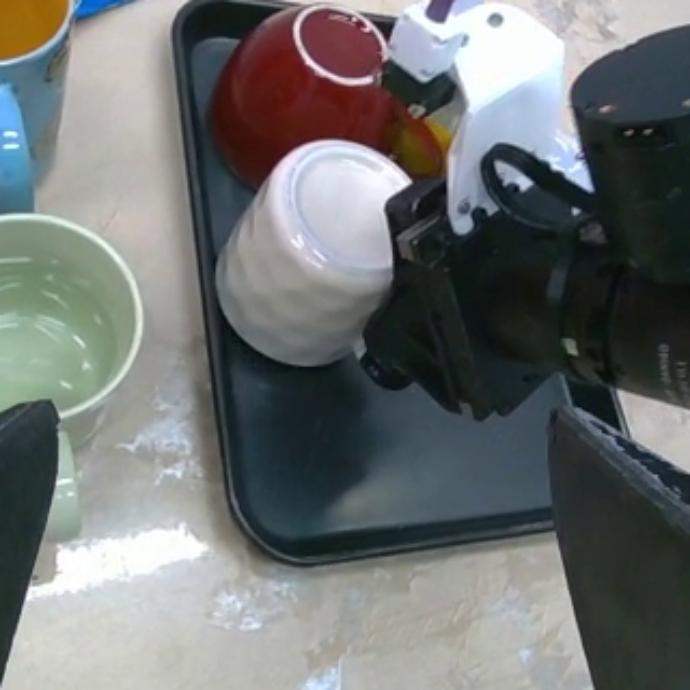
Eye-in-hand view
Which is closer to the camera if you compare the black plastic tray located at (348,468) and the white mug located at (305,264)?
The white mug
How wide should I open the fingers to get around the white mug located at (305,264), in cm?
7.6 centimetres
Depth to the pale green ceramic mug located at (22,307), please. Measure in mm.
386 millimetres
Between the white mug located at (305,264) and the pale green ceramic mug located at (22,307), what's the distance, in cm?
13.3 centimetres
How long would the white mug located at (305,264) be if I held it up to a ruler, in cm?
11.4 centimetres
